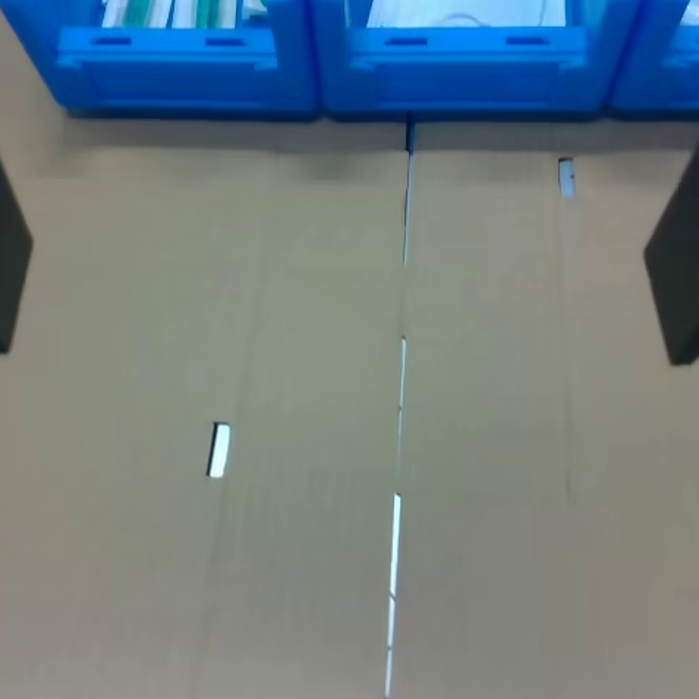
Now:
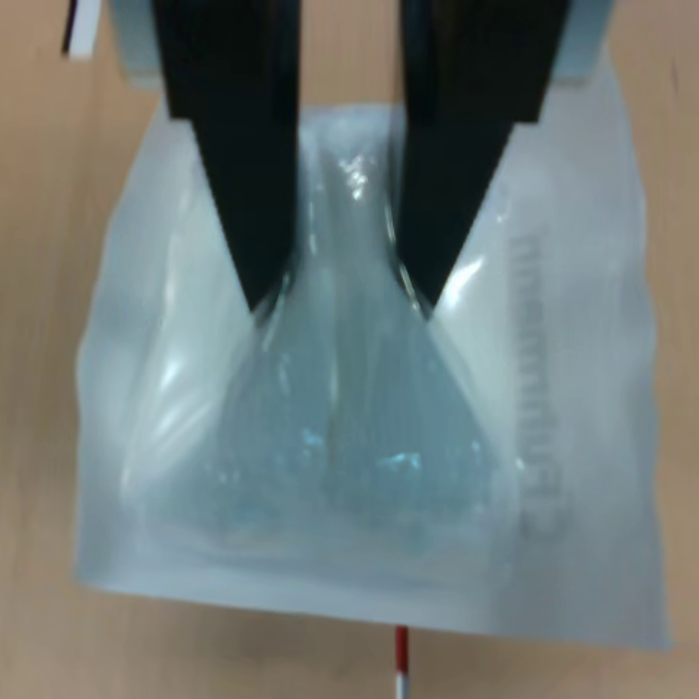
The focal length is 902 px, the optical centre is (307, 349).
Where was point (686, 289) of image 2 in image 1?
[563, 633]
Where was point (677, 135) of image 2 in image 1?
[568, 524]
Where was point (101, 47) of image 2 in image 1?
[229, 465]
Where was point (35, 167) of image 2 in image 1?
[192, 547]
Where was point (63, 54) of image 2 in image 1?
[208, 471]
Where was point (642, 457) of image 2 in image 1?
out of view
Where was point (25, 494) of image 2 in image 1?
out of view
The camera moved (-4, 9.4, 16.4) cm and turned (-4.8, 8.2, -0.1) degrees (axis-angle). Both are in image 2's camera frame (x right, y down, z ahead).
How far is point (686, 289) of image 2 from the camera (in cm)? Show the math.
Same point in image 1: (563, 633)
Lens distortion: small
Without the rotation = (563, 633) rotated by (4.8, -8.2, 0.1) degrees = (424, 545)
Parallax in x = 424 - 686 = -262 px
Pixels from centre = 424 - 307 = 117 px
Depth = (focal length × move right - pixels from centre × move ahead) / parallax = (902 × (-4) - 117 × 16.4) / (-262) = (-3608 - 1918.8) / (-262) = -5526.8 / (-262) = 21.1 cm
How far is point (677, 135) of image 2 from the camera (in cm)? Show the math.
Same point in image 1: (568, 524)
Lens distortion: small
Without the rotation = (568, 524) rotated by (4.8, -8.2, 0.1) degrees = (430, 443)
Parallax in y = 443 - 135 = 308 px
Pixels from centre = 443 - 349 = 94 px
Depth = (focal length × move down - pixels from centre × move ahead) / parallax = (902 × 9.4 - 94 × 16.4) / 308 = (8478.8 - 1541.6) / 308 = 6937.2 / 308 = 22.5 cm
